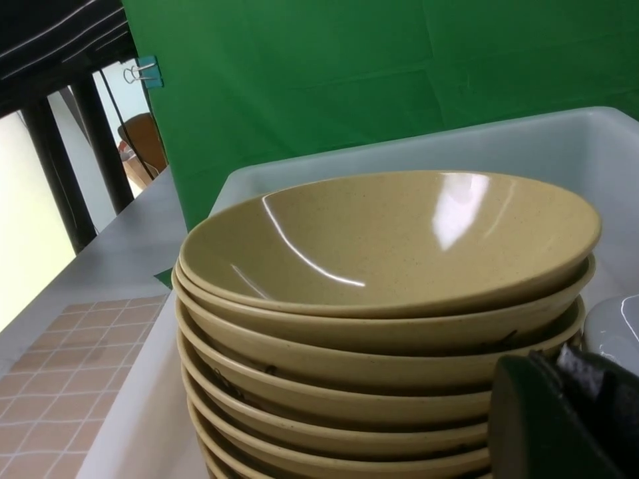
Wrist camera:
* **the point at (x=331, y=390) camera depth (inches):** 9
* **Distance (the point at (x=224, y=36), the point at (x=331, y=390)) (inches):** 20
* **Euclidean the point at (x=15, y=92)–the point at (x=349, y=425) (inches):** 33
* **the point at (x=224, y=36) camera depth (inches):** 25
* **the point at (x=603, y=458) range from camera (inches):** 3
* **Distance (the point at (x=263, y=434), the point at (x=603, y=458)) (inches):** 8
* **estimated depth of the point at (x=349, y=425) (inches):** 10
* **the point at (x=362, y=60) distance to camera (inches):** 25
